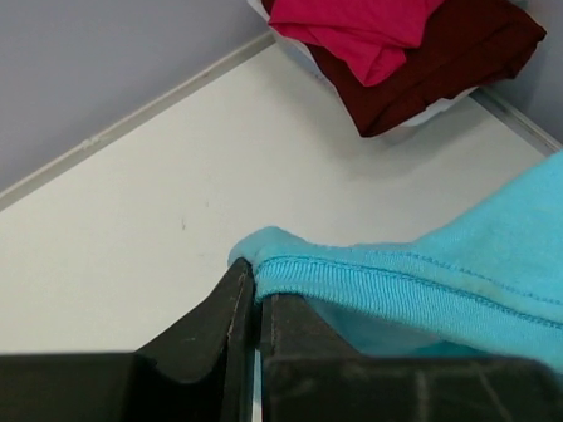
If I'm looking through this camera, how far away is the surface at <561, 15>?
[A] 954 millimetres
[B] 611 millimetres

B

What's the range from the camera to the surface at <40, 239>?
[A] 108 millimetres
[B] 677 millimetres
[C] 199 millimetres
[D] 367 millimetres

B

How far is the surface at <397, 205> away from the surface at <147, 246>?
[A] 620 millimetres
[B] 1136 millimetres
[C] 339 millimetres

C

